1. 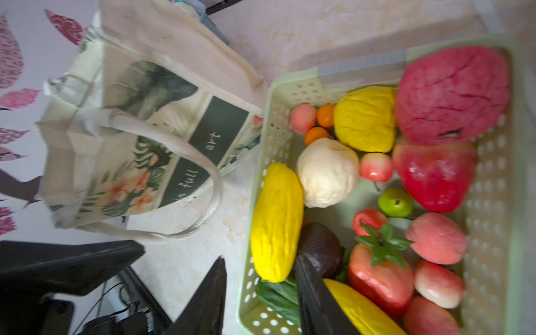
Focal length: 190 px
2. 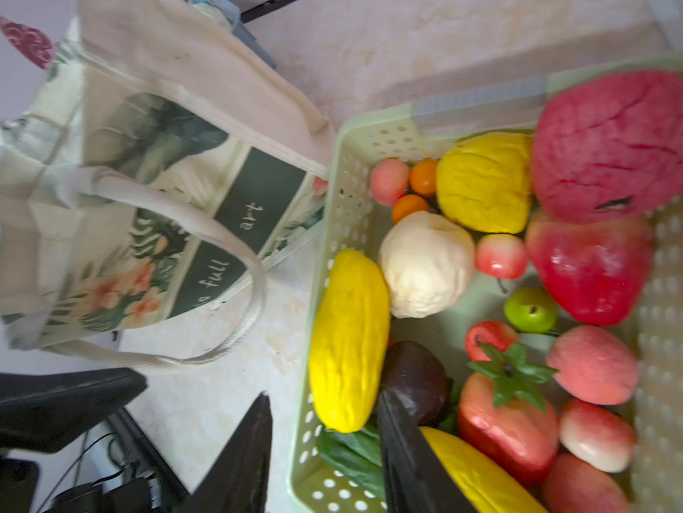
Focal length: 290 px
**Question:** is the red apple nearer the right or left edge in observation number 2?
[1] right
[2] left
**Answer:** [1] right

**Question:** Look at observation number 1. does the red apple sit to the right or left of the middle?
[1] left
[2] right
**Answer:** [2] right

